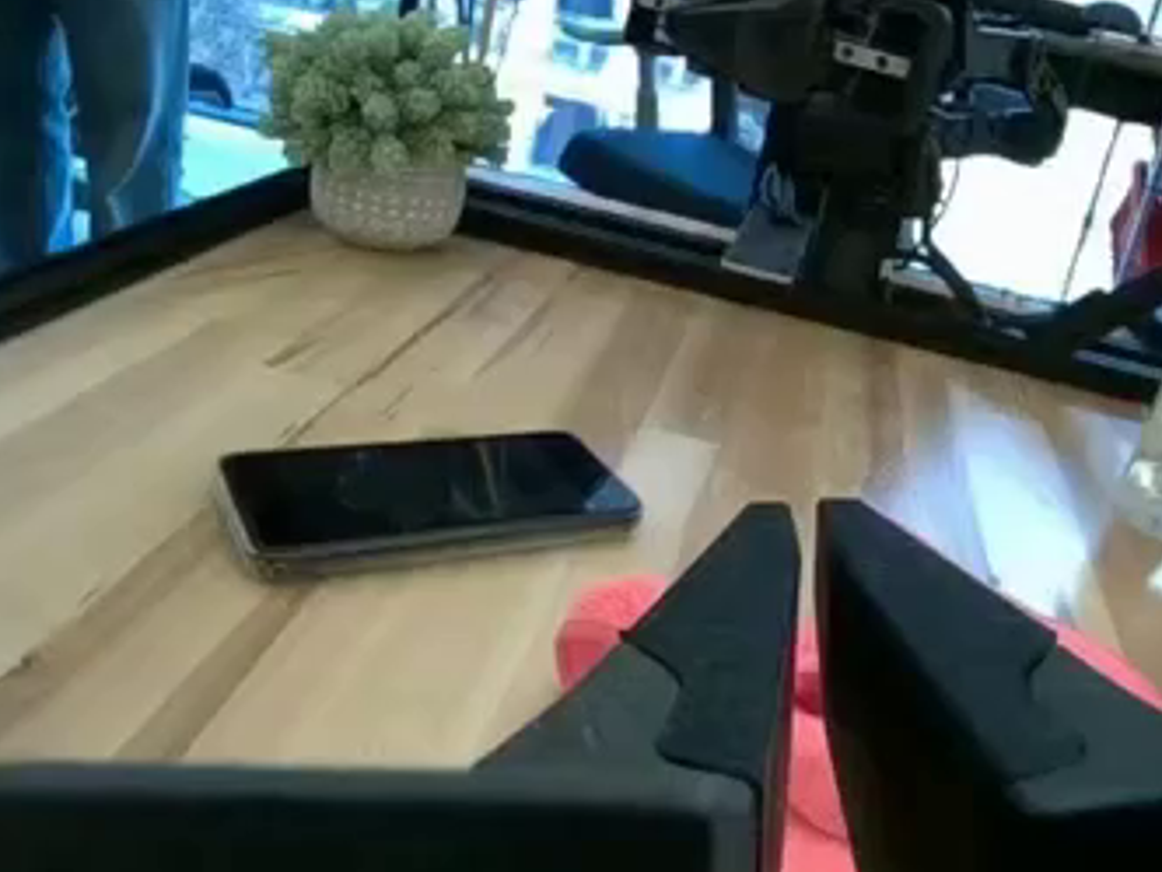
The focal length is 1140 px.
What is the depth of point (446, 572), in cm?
40.7
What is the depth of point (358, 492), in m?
0.431
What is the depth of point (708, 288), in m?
0.767
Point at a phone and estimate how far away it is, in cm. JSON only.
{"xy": [425, 495], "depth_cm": 43.8}
